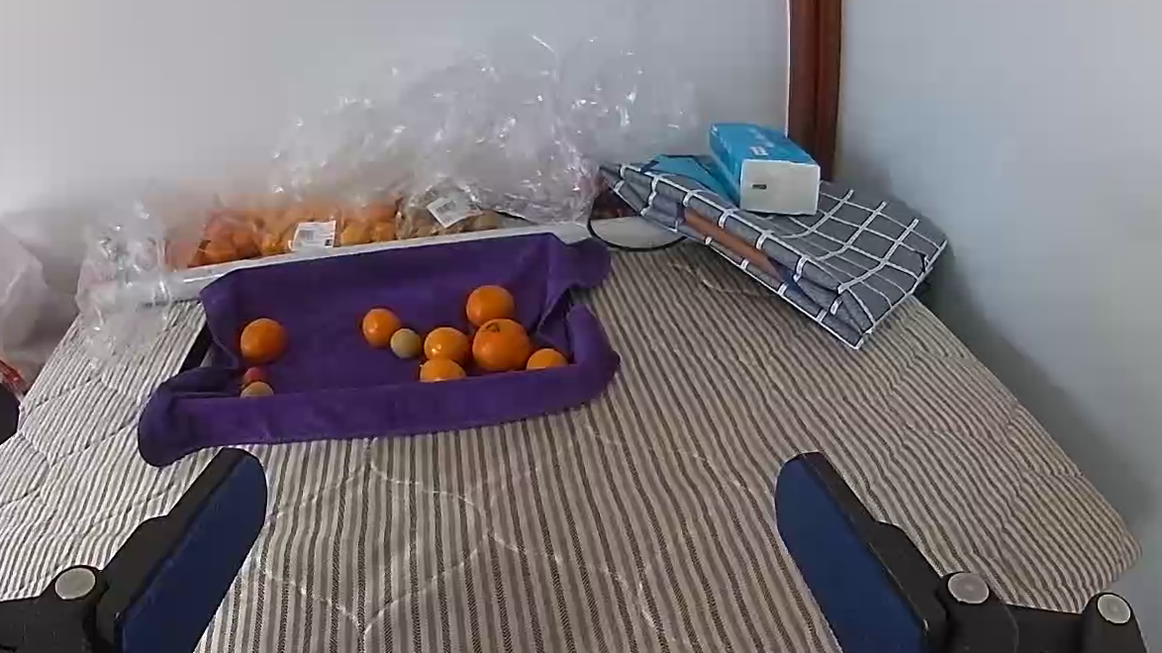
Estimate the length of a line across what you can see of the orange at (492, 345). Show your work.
Real size ≈ 4.4 cm
Edges: (471, 345), (532, 345)
Size in pixels = 532 − 471 = 61 px
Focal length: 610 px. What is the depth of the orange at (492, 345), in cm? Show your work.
Depth = focal length × real size / size in pixels = 610 × 4.4 / 61 = 44.0 cm
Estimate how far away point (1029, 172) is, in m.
0.406
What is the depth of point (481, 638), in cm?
28.0
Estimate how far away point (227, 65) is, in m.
0.641
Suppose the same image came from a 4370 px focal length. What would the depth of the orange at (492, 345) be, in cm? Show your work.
Depth = focal length × real size / size in pixels = 4370 × 4.4 / 61 = 315.2 cm
